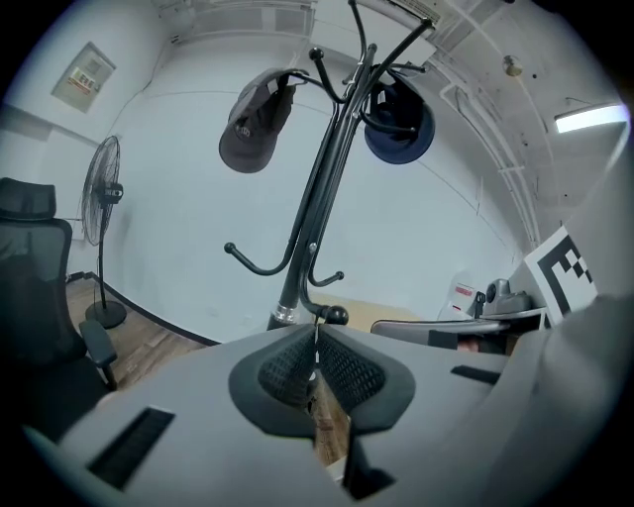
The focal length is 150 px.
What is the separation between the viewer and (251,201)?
1.009 metres

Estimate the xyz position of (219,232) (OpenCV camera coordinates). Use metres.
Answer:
(-0.710, -0.152, 0.987)

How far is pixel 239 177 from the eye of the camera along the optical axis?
974mm

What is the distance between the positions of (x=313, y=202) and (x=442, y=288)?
204.6 centimetres

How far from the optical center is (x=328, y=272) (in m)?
1.181

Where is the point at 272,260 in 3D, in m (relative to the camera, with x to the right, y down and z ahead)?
(-0.320, 0.060, 1.081)

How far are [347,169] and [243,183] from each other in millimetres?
820

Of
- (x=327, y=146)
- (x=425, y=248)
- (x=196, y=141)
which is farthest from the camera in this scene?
(x=425, y=248)

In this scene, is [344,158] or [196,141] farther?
[196,141]

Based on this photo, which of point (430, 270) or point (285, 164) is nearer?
point (285, 164)

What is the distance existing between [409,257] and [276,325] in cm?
145.8

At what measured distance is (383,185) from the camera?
120.2 centimetres

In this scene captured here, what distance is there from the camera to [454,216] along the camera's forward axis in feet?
4.676

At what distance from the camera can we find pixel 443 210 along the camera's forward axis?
1377 millimetres

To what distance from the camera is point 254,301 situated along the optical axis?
1.098m

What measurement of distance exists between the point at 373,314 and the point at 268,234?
3.358ft

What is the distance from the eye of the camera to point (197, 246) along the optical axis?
3.163 feet

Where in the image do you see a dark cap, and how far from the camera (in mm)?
(256, 121), 280 mm
